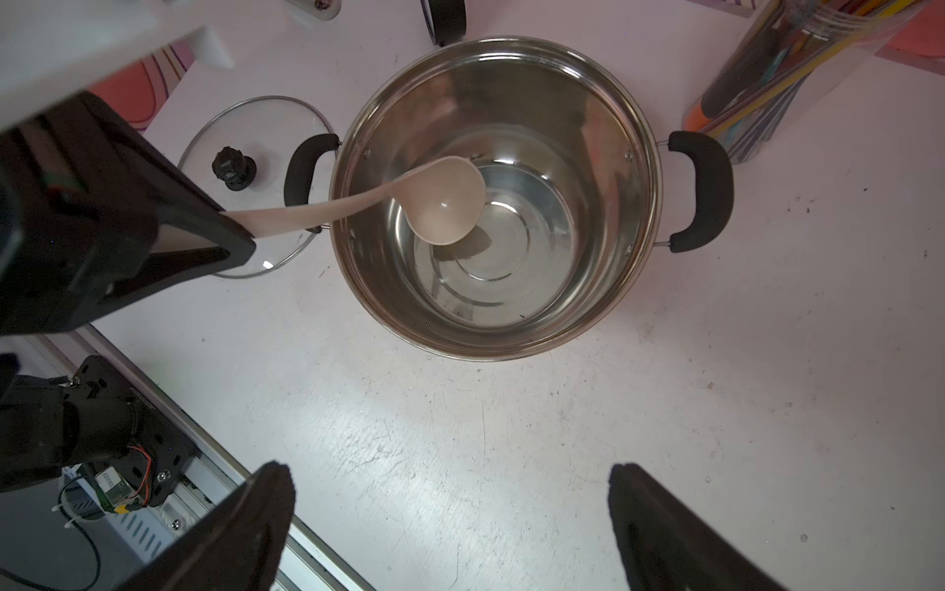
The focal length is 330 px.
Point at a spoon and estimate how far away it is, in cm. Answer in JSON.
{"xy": [438, 191], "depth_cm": 34.2}
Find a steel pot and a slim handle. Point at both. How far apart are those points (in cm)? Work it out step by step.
Steel pot: at (510, 103), depth ≈ 33.3 cm
Slim handle: at (704, 150), depth ≈ 23.7 cm
Offset in the image plane ≈ 14.9 cm
Depth offset = 33.3 - 23.7 = 9.6 cm
Distance = √(offset in the image plane² + depth offset²) = √(14.9² + 9.6²) = 17.7 cm
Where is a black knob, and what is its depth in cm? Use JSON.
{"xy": [234, 167], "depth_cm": 39.9}
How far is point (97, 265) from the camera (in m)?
0.087
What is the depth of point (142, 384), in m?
0.413
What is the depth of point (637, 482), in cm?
8.7
